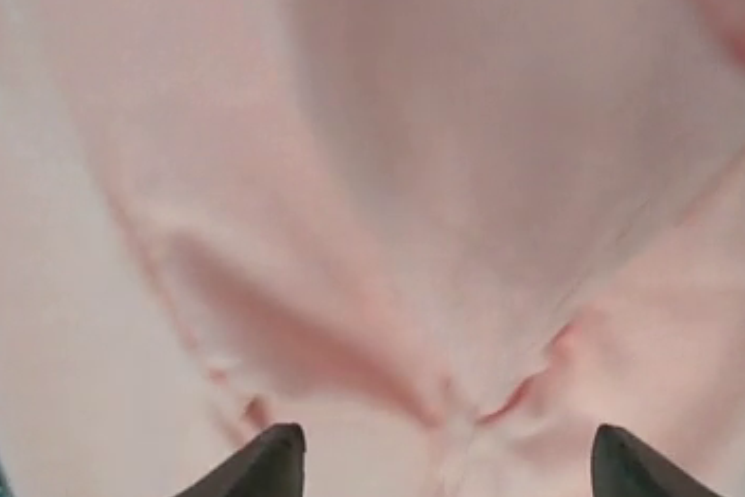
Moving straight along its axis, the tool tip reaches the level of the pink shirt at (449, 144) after 3 inches.
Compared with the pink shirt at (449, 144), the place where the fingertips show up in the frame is lower.
